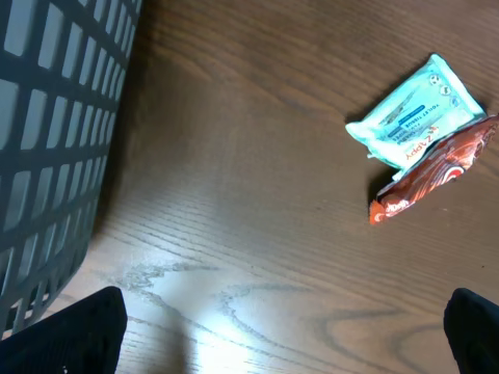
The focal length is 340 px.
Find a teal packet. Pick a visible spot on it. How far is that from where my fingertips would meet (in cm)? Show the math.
Where the fingertips would meet: pixel (279, 307), depth ≈ 9.5 cm
Teal packet: pixel (429, 107), depth ≈ 33.8 cm
Ahead = object depth − fingertip depth = 33.8 − 9.5 = 24.3 cm
Right of the fingertips ≈ 14.8 cm
Down from the fingertips ≈ -11.5 cm
Straight-line distance = √(ahead² + right² + down²) = √(24.3² + 14.8² + (-11.5)²) = 30.7 cm
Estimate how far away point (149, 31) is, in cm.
31.6
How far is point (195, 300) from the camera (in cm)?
35.5
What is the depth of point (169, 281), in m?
0.348
